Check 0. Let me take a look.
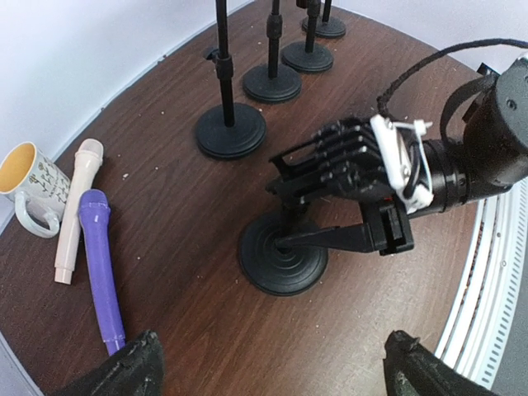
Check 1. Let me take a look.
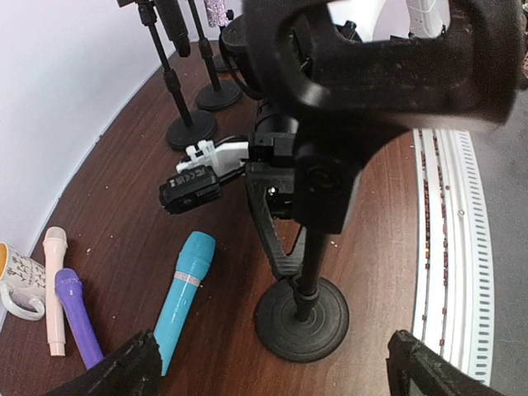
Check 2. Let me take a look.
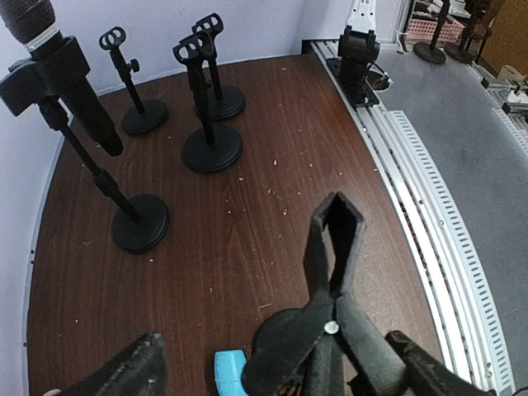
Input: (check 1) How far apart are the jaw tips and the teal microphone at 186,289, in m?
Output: 0.27
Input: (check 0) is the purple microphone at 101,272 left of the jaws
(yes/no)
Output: yes
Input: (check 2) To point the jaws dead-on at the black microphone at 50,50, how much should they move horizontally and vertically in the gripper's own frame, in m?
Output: left by 0.20 and up by 0.14
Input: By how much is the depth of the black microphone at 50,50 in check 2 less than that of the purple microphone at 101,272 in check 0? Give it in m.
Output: 0.14
